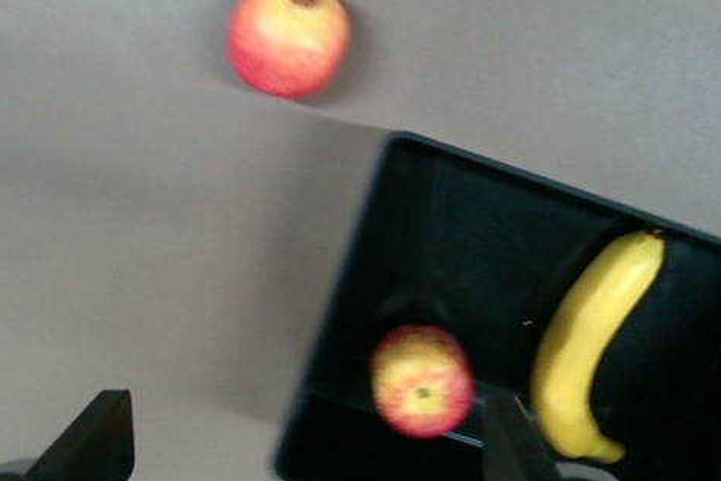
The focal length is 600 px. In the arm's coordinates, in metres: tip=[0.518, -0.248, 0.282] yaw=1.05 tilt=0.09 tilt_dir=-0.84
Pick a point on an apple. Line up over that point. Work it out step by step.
Apple: at (287, 23)
Spot straight below the gripper: (343, 213)
Gap right in the picture ≈ -0.028 m
Gap up in the picture ≈ 0.130 m
Picture right, in the arm's axes = (cos(yaw), sin(yaw)) = (cos(1.05), sin(1.05)) = (0.498, 0.867)
Picture up, in the arm's axes = (-sin(yaw), cos(yaw)) = (-0.867, 0.498)
Move = gap right × picture right + gap up × picture up = -0.028 × (0.498, 0.867) + 0.130 × (-0.867, 0.498) = (-0.127, 0.040) m
New position = tip + move = (0.518, -0.248) + (-0.127, 0.040) = (0.391, -0.208) m
Length of the move = √((-0.127)² + 0.040²) = 0.133 m
Lined up before the move (within 0.02 m)? 0.133 ≥ 0.02, so no
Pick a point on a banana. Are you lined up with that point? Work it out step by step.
Banana: at (595, 307)
Spot straight below the gripper: (343, 213)
Gap right in the picture ≈ 0.179 m
Gap up in the picture ≈ -0.062 m
Picture right, in the arm's axes = (cos(yaw), sin(yaw)) = (cos(1.05), sin(1.05)) = (0.498, 0.867)
Picture up, in the arm's axes = (-sin(yaw), cos(yaw)) = (-0.867, 0.498)
Move = gap right × picture right + gap up × picture up = 0.179 × (0.498, 0.867) + (-0.062) × (-0.867, 0.498) = (0.143, 0.124) m
New position = tip + move = (0.518, -0.248) + (0.143, 0.124) = (0.661, -0.124) m
Length of the move = √(0.143² + 0.124²) = 0.189 m
Lined up (within 0.02 m)? 0.189 ≥ 0.02, so no
